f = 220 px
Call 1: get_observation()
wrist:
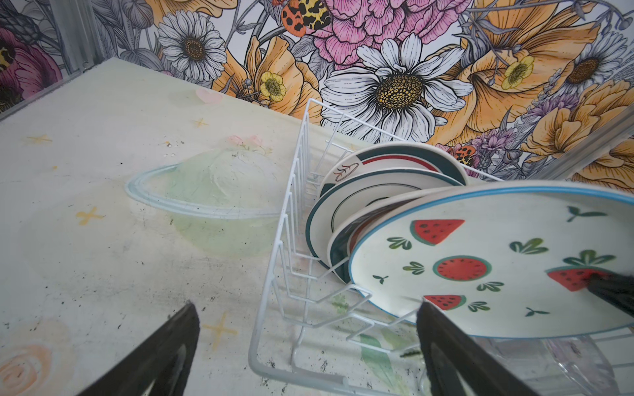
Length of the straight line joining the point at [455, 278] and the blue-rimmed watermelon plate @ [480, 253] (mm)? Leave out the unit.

33

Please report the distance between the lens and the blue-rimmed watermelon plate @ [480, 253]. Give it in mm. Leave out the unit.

171

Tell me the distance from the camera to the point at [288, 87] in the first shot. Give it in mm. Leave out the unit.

507

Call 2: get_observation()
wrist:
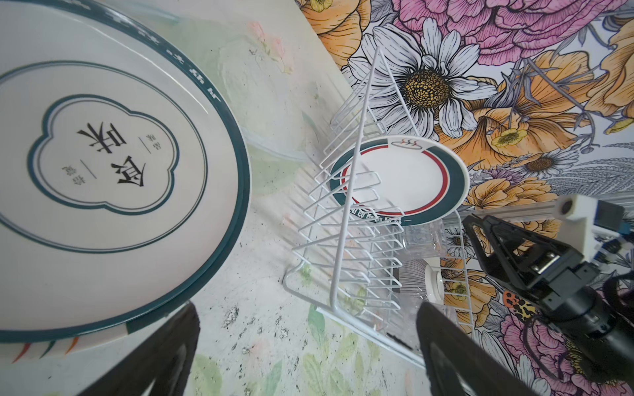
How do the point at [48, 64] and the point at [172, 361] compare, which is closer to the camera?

point at [172, 361]

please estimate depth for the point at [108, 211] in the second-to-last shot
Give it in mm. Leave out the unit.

251

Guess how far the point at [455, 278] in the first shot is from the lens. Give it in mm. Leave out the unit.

191

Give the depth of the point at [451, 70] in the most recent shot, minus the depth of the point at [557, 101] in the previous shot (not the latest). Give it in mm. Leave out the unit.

-85

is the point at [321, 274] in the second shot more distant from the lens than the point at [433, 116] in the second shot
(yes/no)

No

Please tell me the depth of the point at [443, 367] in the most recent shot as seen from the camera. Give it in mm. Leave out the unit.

82

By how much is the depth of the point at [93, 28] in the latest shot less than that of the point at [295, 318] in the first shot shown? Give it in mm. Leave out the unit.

104

